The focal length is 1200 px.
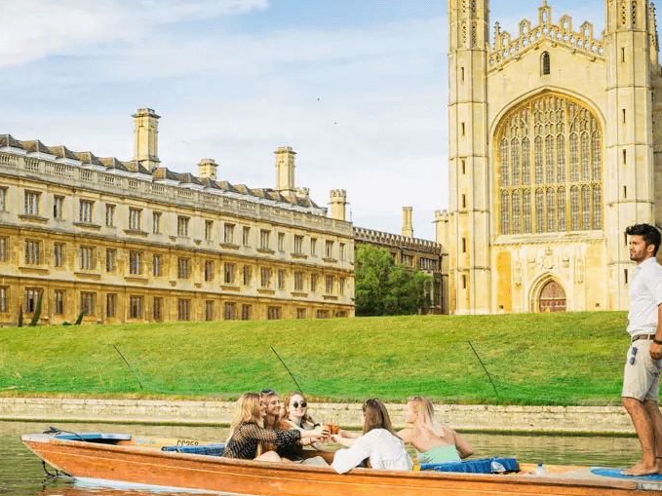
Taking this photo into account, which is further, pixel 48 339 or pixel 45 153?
pixel 45 153

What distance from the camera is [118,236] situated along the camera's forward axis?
2640 inches

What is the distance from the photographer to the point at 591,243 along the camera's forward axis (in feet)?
229

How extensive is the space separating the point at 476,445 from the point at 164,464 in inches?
357

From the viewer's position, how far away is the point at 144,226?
69.2m

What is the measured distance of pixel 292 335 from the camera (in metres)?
40.5

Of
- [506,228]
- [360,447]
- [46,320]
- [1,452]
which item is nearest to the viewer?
[360,447]

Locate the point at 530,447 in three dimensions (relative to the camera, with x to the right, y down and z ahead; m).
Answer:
(3.81, 3.81, 23.07)

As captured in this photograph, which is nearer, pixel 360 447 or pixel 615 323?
pixel 360 447

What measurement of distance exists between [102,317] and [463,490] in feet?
176

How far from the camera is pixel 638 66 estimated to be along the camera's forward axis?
68.2m

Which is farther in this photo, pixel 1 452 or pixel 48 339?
pixel 48 339

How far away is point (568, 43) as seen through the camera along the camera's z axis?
71.0m

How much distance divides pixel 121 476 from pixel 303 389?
15.7m

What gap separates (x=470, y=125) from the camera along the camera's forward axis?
7221cm

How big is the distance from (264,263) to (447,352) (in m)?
43.9

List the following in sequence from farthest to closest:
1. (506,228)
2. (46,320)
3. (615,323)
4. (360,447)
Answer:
(506,228)
(46,320)
(615,323)
(360,447)

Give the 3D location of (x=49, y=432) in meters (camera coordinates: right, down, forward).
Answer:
(-4.22, 2.76, 17.79)

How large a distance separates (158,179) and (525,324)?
143 feet

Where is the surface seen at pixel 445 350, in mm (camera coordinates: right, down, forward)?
(3367, 3026, 35617)

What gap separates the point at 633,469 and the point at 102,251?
5479 cm

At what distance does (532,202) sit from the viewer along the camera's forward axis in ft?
236

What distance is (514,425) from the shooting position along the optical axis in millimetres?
27514
